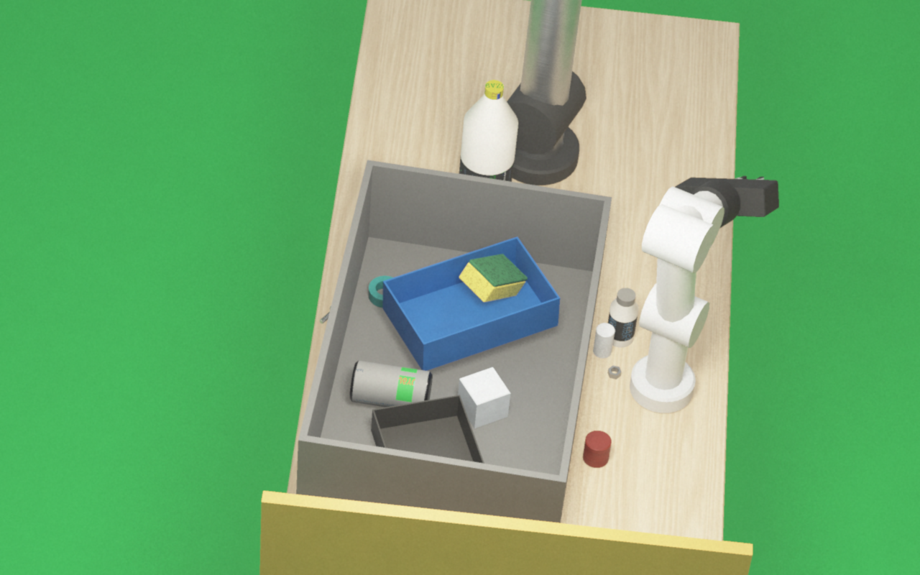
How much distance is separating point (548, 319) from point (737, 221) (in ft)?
4.708

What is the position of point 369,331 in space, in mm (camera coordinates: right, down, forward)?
(-146, 71, 4687)

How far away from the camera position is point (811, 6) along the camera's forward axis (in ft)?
21.181

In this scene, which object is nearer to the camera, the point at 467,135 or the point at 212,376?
the point at 467,135

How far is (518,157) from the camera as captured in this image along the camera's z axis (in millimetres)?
4934

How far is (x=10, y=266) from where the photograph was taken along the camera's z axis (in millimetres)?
5774

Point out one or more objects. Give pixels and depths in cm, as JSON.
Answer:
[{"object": "cube", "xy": [484, 397], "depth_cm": 453.0}, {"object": "cylinder", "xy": [604, 341], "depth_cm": 465.3}]

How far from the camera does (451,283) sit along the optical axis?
4700 millimetres

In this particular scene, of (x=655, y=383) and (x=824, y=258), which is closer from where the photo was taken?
(x=655, y=383)

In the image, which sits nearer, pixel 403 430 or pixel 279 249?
pixel 403 430

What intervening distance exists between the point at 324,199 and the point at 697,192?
1602 millimetres

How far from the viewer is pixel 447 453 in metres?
4.522

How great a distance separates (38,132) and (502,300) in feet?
5.500

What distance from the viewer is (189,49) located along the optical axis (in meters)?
6.233

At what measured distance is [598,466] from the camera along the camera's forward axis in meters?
4.526

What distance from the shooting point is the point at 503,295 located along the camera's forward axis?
183.23 inches

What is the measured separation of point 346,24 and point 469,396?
76.55 inches

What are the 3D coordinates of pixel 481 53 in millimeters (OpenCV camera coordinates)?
(37, -413, 5155)
